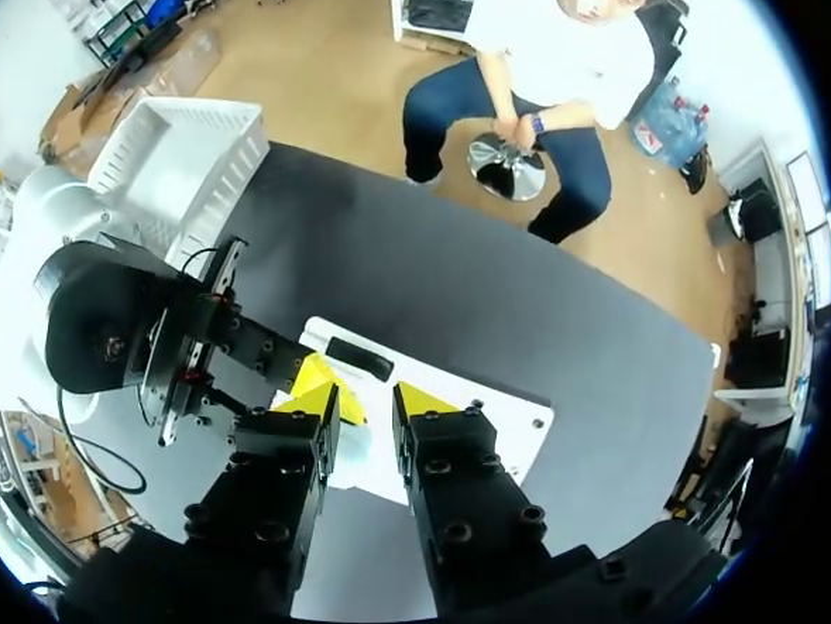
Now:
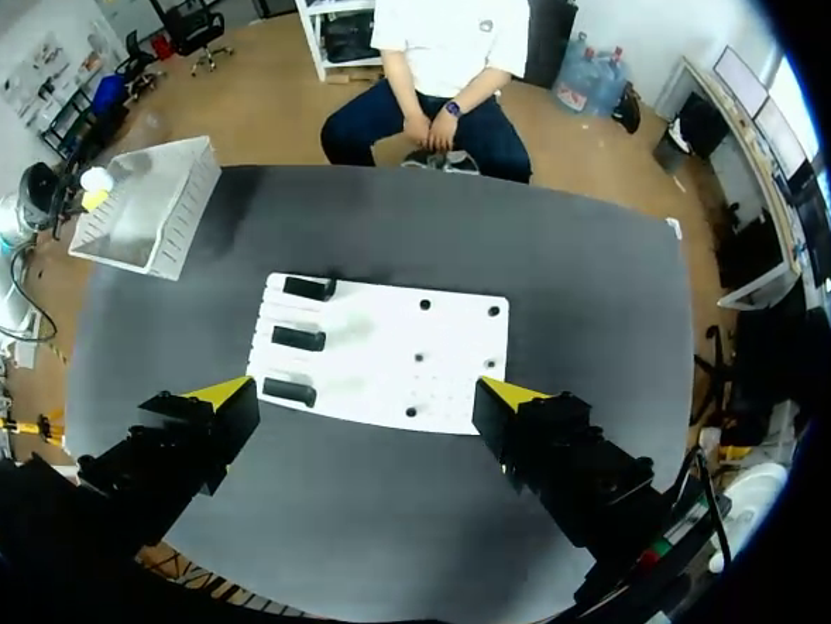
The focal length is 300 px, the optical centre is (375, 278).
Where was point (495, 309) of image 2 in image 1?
[539, 422]
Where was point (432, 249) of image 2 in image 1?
[501, 337]
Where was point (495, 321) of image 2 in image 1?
[536, 433]
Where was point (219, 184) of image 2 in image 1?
[262, 167]
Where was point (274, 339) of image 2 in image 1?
hidden
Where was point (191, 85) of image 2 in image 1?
[255, 13]
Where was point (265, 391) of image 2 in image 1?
hidden
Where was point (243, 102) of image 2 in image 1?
[307, 43]
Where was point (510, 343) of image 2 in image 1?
[537, 451]
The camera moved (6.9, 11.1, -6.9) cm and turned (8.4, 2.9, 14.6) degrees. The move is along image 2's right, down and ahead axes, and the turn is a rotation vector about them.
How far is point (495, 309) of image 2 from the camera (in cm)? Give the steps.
In image 1: (539, 422)
Lens distortion: too large to triangulate
Depth by eye ≈ 32.4 cm
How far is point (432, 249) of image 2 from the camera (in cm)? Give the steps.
In image 1: (501, 337)
Lens distortion: too large to triangulate
Depth by eye ≈ 36.9 cm
